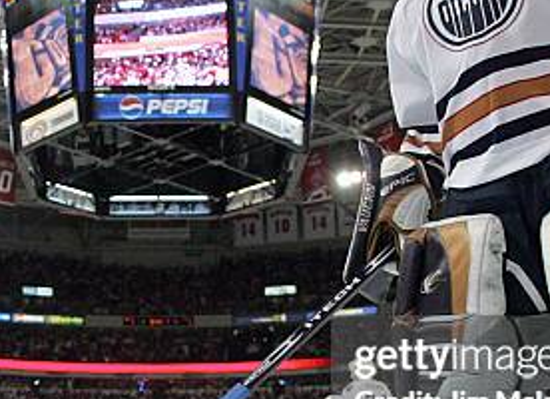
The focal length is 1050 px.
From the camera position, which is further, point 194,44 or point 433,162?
point 194,44

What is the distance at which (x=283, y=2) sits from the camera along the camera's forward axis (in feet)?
42.1

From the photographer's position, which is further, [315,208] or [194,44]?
[315,208]

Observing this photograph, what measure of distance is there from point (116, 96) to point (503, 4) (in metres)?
9.92

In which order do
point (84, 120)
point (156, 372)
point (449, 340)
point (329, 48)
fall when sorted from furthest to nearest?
1. point (156, 372)
2. point (329, 48)
3. point (84, 120)
4. point (449, 340)

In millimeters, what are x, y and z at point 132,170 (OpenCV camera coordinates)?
(-2088, -423, 15290)

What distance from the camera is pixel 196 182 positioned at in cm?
1558

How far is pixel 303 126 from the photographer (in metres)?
13.2

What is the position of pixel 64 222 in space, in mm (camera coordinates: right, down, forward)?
(-7370, 801, 36442)

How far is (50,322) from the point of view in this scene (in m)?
33.5

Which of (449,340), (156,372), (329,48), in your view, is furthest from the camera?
(156,372)

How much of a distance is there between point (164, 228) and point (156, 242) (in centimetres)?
114

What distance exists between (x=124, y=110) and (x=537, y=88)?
32.9 ft

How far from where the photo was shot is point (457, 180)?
2.55m

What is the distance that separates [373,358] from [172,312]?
32233mm

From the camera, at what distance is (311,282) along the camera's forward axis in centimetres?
3464

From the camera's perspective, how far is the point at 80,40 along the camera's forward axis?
12.1m

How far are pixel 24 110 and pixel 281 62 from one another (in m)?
3.16

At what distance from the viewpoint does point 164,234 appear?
3593 cm

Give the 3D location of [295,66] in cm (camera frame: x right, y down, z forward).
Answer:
(25, -162, 1294)

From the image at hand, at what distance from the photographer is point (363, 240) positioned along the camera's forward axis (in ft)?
8.97

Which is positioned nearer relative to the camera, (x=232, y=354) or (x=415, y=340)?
(x=415, y=340)

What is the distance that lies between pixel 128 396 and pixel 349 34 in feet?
51.2
